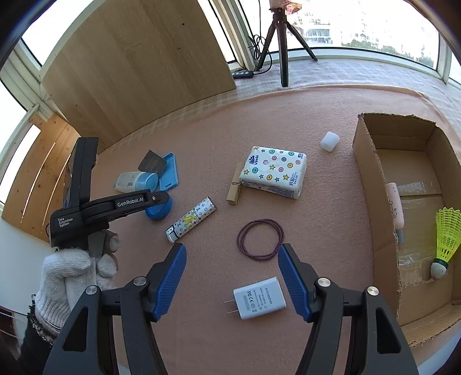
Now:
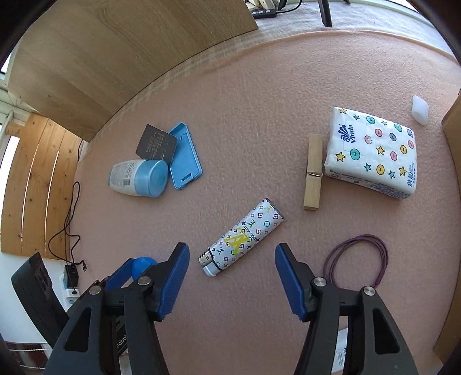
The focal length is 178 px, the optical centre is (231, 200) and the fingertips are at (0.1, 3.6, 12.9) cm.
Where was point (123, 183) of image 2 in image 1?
[127, 184]
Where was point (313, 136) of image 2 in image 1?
[239, 163]
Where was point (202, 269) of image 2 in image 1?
[167, 237]
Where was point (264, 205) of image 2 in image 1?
[206, 199]
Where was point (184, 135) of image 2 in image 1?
[172, 160]
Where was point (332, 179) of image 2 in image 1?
[248, 188]
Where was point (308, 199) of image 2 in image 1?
[228, 197]
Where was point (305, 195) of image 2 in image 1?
[228, 195]
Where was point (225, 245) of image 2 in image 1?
[182, 221]
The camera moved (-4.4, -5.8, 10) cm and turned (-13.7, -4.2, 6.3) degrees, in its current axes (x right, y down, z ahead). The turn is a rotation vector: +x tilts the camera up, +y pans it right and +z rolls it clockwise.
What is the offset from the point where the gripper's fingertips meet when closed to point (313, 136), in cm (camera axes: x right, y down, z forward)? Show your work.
Match in image 1: (239, 163)
Lens distortion: too large to triangulate
Depth ~ 12.1 cm
Right of the camera ~ 6.4 cm
Down from the camera ~ -5.0 cm
From the fingertips = (right, down, depth) - fingertips = (6.4, -5.0, 12.1) - (0.1, 3.6, 12.9) = (6.3, -8.6, -0.8) cm
Between the fingers? no
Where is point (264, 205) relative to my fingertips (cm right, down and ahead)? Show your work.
Match in image 1: (206, 199)
Lens distortion: small
Corrected for the turn = (206, 199) rotated by (13.7, 4.2, -6.3) degrees = (216, 158)
Parallax in x = 216 - 264 = -48 px
Pixels from centre = 216 - 231 = -15 px
Depth = (focal length * move right - pixels from centre * move ahead) / parallax = (178 * (-4.4) - (-15) * 10) / (-48) = (-783.2 - (-150)) / (-48) = -633.2 / (-48) = 13.2 cm
Right of the camera = (x - centre x) * depth / focal length = (264 - 231) * 13.2 / 178 = 2.4 cm
Down from the camera = (y - centre y) * depth / focal length = (205 - 200) * 13.2 / 178 = 0.4 cm
From the fingertips = (right, down, depth) - fingertips = (2.4, 0.4, 13.2) - (0.1, 3.6, 12.9) = (2.3, -3.2, 0.3) cm
Between the fingers? no
